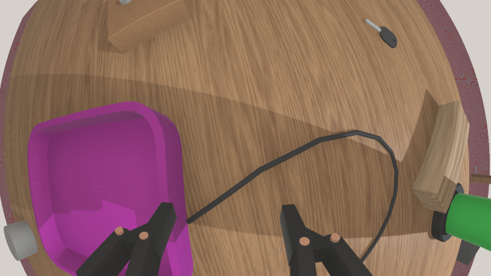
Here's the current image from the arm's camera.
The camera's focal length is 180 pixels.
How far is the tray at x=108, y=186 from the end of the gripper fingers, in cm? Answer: About 12.5 centimeters from the tray.
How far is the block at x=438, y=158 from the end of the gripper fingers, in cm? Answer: About 23.0 centimeters from the block at x=438, y=158.
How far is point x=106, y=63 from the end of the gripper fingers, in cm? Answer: About 19.5 centimeters from point x=106, y=63.
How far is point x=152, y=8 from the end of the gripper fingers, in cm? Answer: About 17.4 centimeters from point x=152, y=8.
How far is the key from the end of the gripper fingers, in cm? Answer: About 25.7 centimeters from the key.
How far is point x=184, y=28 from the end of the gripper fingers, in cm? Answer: About 16.8 centimeters from point x=184, y=28.
